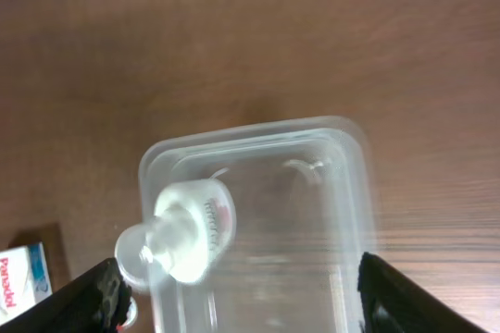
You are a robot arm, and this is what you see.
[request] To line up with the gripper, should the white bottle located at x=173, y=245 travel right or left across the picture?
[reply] right
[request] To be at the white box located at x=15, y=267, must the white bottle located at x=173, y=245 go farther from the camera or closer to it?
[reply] farther
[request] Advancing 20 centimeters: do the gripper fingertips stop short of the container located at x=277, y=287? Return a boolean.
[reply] false
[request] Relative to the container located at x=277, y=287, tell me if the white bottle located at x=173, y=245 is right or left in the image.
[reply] left
